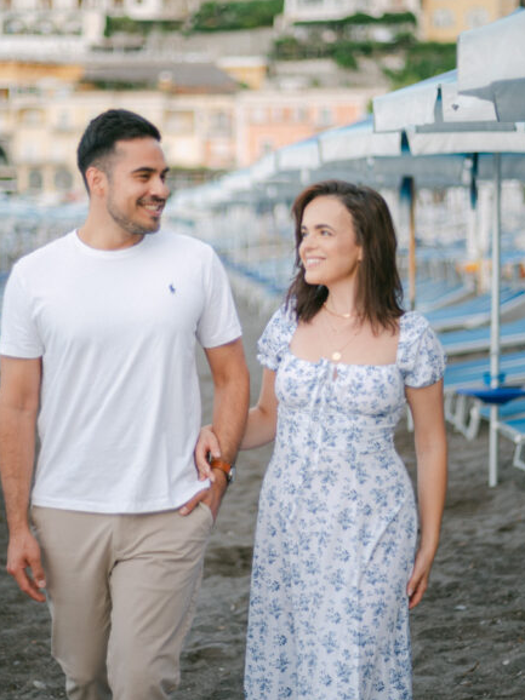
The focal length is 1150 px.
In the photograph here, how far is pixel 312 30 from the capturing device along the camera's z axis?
6010 centimetres

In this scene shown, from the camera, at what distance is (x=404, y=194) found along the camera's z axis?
372 inches

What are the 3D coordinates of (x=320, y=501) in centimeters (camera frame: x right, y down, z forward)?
(12, 30, 231)

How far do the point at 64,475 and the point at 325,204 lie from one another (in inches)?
30.7

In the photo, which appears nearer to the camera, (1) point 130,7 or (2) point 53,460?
(2) point 53,460

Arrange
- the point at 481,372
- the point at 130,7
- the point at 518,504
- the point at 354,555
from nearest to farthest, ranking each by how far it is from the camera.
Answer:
the point at 354,555 → the point at 518,504 → the point at 481,372 → the point at 130,7

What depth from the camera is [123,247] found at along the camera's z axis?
2.39m

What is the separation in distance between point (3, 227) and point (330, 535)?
916 inches

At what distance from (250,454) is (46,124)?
50.1 metres

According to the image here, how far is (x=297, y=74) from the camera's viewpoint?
2272 inches

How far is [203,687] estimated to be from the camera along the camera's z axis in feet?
11.8

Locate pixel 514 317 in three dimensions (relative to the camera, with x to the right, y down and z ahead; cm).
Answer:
(265, -34, 1212)

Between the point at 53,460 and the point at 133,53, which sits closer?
the point at 53,460

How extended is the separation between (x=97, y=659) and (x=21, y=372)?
0.62 metres

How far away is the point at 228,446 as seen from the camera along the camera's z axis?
249 centimetres

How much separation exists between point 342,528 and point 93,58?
59.0 metres

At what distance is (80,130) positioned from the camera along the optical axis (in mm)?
52923

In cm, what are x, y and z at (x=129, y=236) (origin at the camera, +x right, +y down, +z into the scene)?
(-28, -24, 238)

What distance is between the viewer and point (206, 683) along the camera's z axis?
361 cm

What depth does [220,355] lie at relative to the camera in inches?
98.0

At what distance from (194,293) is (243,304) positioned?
15864 millimetres

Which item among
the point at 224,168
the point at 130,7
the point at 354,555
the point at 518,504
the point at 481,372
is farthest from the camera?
the point at 130,7
